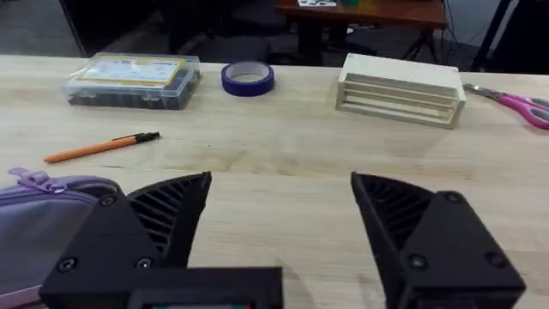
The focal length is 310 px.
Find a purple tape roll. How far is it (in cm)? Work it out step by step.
Pixel: (252, 88)
Opposite edges: (221, 79), (274, 79)
Size in pixels = 274 − 221 = 53 px
True size ≈ 9.2 cm
Distance from the camera = focal length × true size / size in pixels = 310 × 9.2 / 53 = 53.8 cm
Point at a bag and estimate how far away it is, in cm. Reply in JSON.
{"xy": [46, 204], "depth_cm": 24.9}
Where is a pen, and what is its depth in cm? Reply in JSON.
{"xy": [140, 137], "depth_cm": 44.8}
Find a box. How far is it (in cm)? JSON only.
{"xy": [123, 81], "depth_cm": 51.2}
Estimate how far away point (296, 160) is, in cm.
42.6
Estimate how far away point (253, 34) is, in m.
2.067
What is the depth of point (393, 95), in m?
0.500
